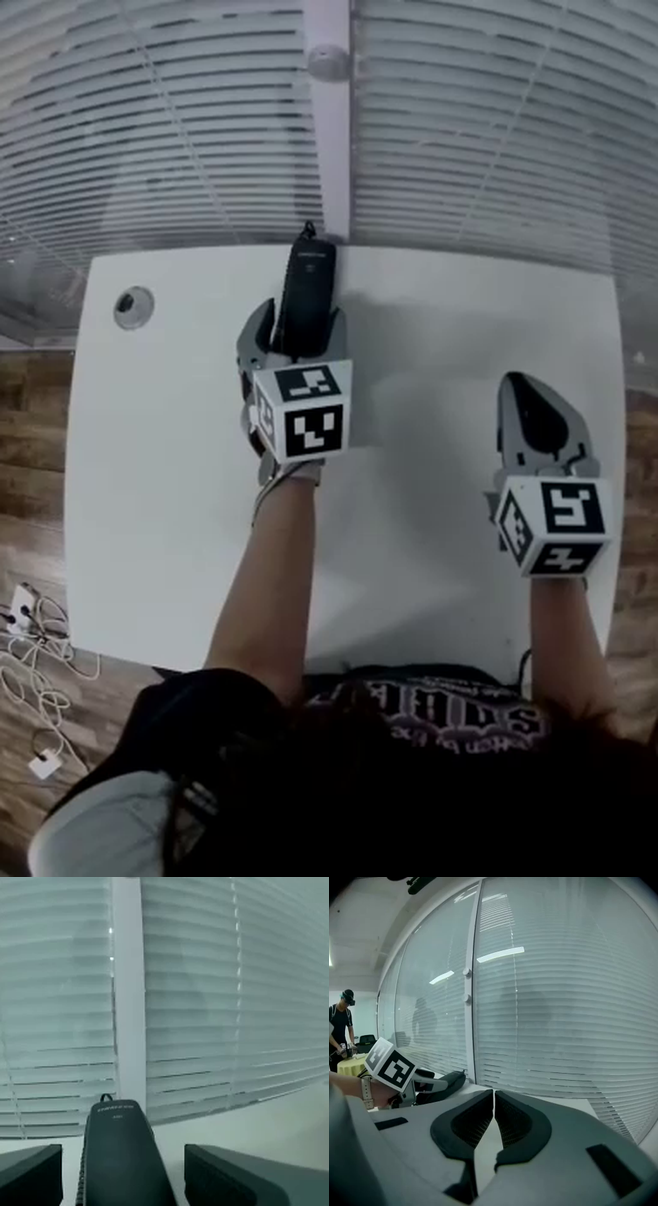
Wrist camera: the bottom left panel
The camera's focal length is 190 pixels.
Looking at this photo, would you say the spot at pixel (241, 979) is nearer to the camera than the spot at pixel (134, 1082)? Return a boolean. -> false
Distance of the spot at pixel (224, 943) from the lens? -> 24.3 centimetres
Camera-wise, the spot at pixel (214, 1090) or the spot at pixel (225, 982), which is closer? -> the spot at pixel (225, 982)
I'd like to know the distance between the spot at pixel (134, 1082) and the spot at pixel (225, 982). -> 18.1 centimetres
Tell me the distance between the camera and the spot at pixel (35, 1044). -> 19.2 centimetres
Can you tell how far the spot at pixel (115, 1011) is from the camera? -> 20.3 centimetres
